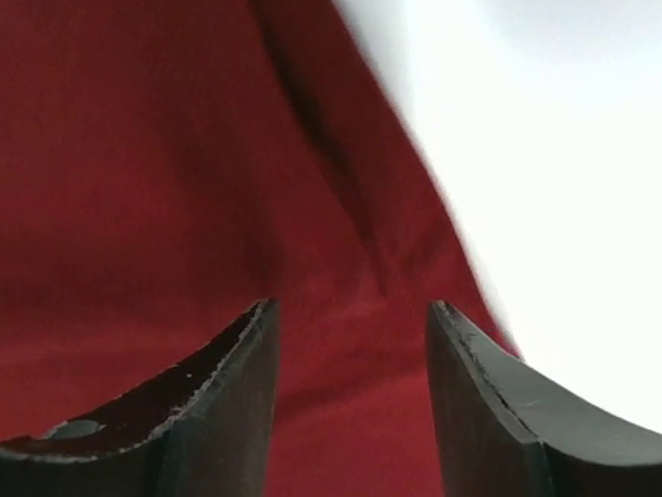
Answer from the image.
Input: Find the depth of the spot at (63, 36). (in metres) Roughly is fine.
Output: 0.14
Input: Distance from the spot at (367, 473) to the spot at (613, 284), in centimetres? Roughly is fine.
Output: 12
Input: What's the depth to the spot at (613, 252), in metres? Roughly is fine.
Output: 0.20
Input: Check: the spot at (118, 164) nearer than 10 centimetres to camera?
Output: no
